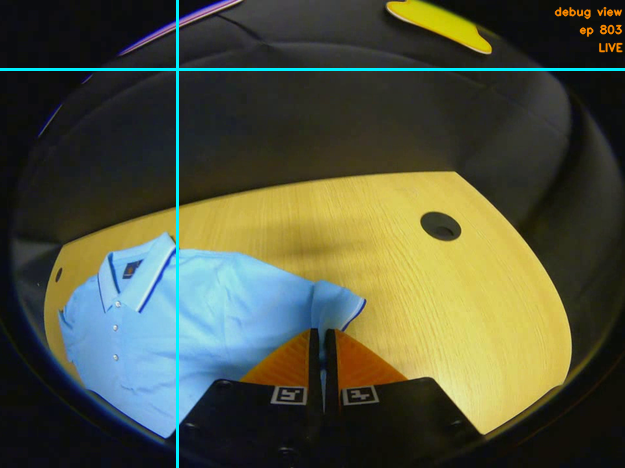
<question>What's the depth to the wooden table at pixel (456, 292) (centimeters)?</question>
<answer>About 15.8 cm.</answer>
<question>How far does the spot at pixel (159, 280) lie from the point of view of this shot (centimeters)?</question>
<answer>Somewhere near 20.3 cm.</answer>
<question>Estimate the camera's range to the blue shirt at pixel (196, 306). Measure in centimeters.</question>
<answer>18.1 cm.</answer>
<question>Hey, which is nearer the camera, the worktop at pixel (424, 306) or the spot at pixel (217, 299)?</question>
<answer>The worktop at pixel (424, 306).</answer>
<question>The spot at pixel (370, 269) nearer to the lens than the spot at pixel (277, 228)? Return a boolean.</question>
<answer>true</answer>
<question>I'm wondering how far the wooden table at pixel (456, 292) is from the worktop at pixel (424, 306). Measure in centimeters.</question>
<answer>Just about 4.0 cm.</answer>
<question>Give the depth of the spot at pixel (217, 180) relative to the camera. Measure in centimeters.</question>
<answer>27.6 cm, roughly.</answer>
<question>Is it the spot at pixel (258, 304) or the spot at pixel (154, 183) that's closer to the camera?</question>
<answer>The closer one is the spot at pixel (258, 304).</answer>
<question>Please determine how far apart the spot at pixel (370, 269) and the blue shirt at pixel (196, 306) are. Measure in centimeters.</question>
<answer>It's about 18.4 cm.</answer>
